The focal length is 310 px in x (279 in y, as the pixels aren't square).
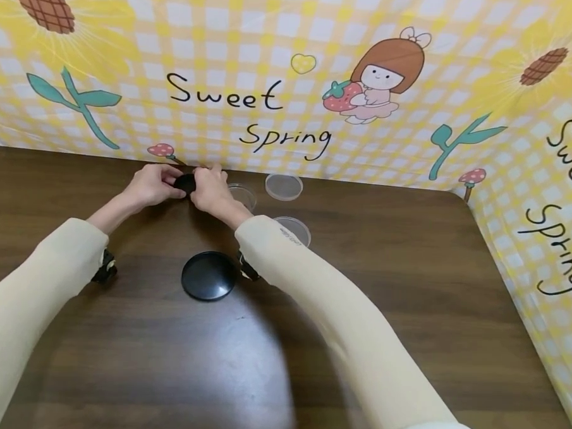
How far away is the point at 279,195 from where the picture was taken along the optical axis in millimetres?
608

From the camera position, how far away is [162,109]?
0.443 metres

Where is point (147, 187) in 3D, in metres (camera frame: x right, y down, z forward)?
(-0.206, -0.043, 0.442)

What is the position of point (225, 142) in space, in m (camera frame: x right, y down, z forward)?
(-0.107, -0.139, 0.531)

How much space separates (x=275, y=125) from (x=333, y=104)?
95 millimetres

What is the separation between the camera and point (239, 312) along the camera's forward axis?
18.20 inches

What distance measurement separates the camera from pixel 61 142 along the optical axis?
1.732ft

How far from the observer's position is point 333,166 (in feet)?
2.034

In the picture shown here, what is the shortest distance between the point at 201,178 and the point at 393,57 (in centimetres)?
32.2

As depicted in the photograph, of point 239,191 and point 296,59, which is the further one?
point 239,191

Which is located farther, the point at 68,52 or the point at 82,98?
the point at 82,98

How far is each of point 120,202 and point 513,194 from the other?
664 mm

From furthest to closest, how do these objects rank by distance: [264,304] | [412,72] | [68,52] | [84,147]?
1. [84,147]
2. [264,304]
3. [412,72]
4. [68,52]

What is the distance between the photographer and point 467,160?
0.627m

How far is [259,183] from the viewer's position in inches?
24.12

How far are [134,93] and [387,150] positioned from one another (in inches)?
16.76

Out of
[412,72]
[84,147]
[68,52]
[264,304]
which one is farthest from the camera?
[84,147]

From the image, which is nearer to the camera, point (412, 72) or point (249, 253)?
point (249, 253)

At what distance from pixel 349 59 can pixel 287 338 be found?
17.06 inches

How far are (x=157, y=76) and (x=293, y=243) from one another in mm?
295

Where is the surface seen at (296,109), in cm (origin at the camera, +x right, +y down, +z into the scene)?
(1.5, -17.4, 46.2)

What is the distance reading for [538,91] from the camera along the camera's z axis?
49.6 cm

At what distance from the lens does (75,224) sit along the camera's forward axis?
0.343 meters
